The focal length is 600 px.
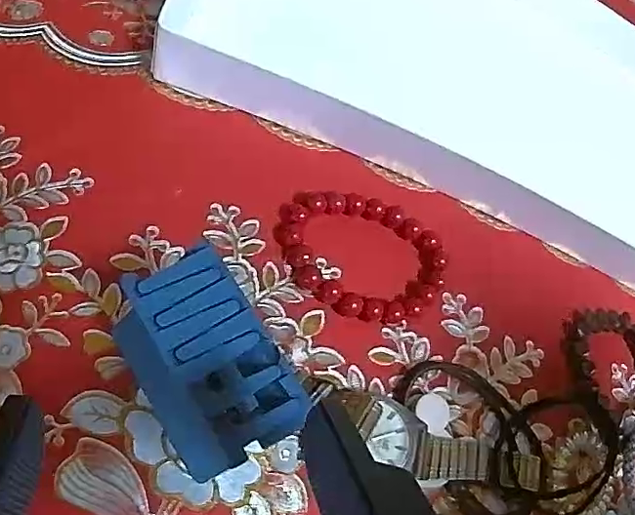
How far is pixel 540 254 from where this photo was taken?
0.931 ft

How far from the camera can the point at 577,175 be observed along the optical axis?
319mm

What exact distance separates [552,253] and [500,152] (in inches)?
2.26

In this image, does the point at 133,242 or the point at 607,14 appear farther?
the point at 607,14

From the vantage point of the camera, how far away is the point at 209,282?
0.553 feet

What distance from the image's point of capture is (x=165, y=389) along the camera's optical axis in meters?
0.161

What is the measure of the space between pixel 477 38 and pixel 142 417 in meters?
0.290

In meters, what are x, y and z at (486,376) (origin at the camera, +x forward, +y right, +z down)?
(0.242, 0.072, 0.048)

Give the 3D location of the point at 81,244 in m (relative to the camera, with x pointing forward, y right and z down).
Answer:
(0.209, -0.086, -0.005)

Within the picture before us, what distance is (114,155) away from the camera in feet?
0.756

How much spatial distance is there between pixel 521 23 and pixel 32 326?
35.2cm

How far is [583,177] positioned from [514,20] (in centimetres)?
12.3

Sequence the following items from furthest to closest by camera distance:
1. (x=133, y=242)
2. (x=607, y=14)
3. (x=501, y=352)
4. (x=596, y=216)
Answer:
(x=607, y=14), (x=596, y=216), (x=501, y=352), (x=133, y=242)

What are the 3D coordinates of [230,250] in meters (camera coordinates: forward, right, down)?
(0.228, -0.033, -0.003)

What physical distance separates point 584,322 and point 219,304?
194mm

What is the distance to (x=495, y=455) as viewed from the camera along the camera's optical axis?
0.224 metres

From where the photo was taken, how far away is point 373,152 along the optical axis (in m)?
0.266

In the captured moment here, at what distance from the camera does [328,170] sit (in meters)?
0.262

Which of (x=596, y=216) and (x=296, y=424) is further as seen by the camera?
(x=596, y=216)

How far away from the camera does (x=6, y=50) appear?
23.8 centimetres

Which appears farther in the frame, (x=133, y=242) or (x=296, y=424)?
(x=133, y=242)

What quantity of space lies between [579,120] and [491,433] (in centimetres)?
21.1

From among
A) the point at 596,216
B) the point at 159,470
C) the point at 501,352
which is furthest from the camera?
the point at 596,216
